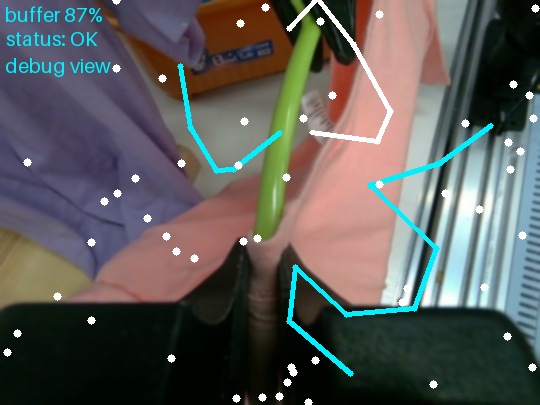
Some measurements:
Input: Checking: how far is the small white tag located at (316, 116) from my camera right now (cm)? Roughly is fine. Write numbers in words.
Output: nineteen centimetres
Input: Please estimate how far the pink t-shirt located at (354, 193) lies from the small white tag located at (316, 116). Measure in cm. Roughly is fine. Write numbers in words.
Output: six centimetres
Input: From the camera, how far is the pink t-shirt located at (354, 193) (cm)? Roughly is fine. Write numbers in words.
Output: seventeen centimetres
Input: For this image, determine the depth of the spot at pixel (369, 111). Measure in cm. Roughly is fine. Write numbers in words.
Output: eighteen centimetres
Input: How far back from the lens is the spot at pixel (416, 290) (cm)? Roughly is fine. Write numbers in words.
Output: forty centimetres
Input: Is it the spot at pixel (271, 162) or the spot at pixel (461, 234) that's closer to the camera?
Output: the spot at pixel (271, 162)
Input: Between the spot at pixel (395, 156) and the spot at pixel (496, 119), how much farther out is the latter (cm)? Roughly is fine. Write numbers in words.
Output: twenty-five centimetres
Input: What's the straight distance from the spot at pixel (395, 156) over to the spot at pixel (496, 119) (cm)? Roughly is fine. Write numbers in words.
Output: thirty-six centimetres
